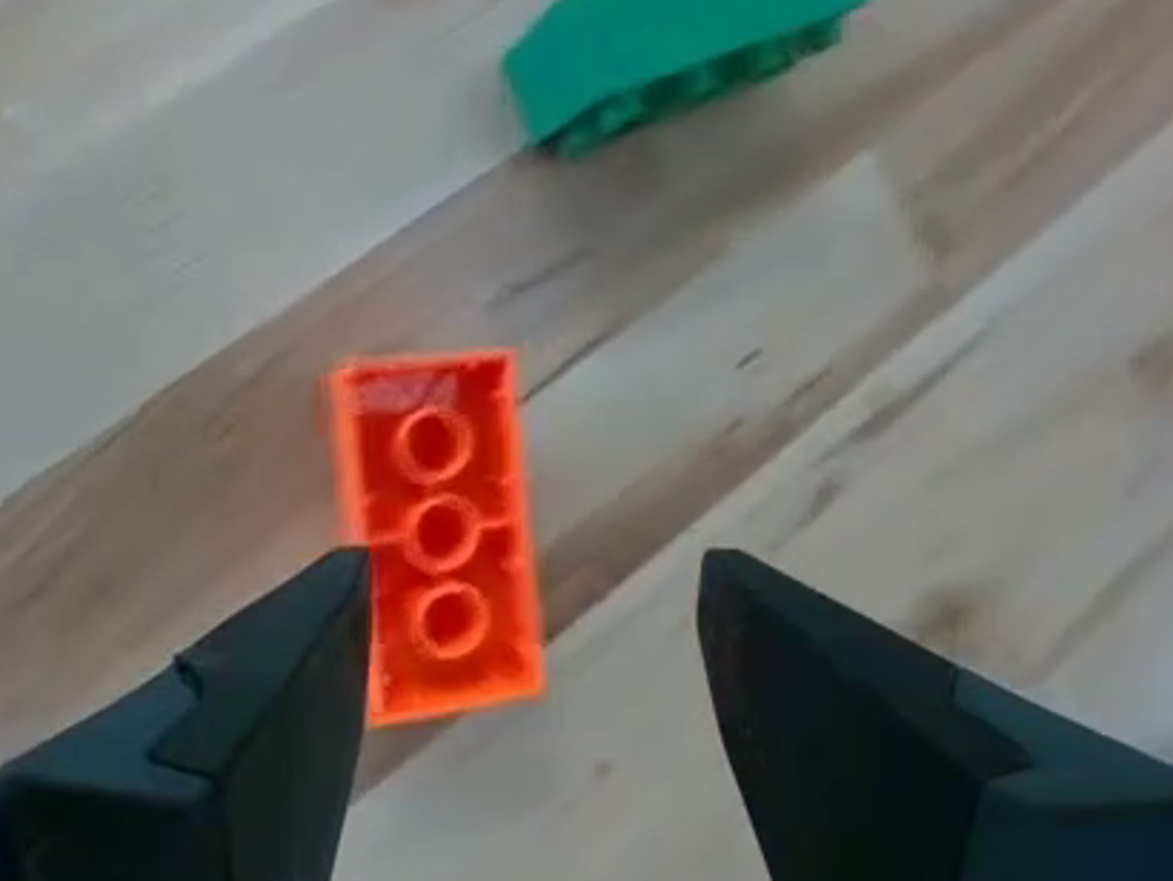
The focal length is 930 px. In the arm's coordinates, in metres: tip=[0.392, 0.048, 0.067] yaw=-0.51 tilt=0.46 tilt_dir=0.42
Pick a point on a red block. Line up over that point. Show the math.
Red block: at (439, 533)
Where the gripper would land: (427, 546)
Gap right in the image ≈ 0.002 m
Gap up in the image ≈ 0.002 m
Image right, in the arm's axes = (cos(yaw), sin(yaw)) = (cos(-0.51), sin(-0.51)) = (0.873, -0.488)
Image up, in the arm's axes = (-sin(yaw), cos(yaw)) = (0.488, 0.873)
Move = gap right × image right + gap up × image up = 0.002 × (0.873, -0.488) + 0.002 × (0.488, 0.873) = (0.003, 0.001) m
Target = tip + move = (0.392, 0.048) + (0.003, 0.001) = (0.395, 0.049) m
Distance to move = √(0.003² + 0.001²) = 0.003 m
Already lined up (within 0.02 m)? 0.003 < 0.02, so yes
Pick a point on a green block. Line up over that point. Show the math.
Green block: at (685, 32)
Where the gripper would land: (427, 546)
Gap right in the image ≈ 0.045 m
Gap up in the image ≈ 0.094 m
Image right, in the arm's axes = (cos(yaw), sin(yaw)) = (cos(-0.51), sin(-0.51)) = (0.873, -0.488)
Image up, in the arm's axes = (-sin(yaw), cos(yaw)) = (0.488, 0.873)
Move = gap right × image right + gap up × image up = 0.045 × (0.873, -0.488) + 0.094 × (0.488, 0.873) = (0.085, 0.060) m
Target = tip + move = (0.392, 0.048) + (0.085, 0.060) = (0.477, 0.108) m
Distance to move = √(0.085² + 0.060²) = 0.104 m
Already lined up (within 0.02 m)? 0.104 ≥ 0.02, so no
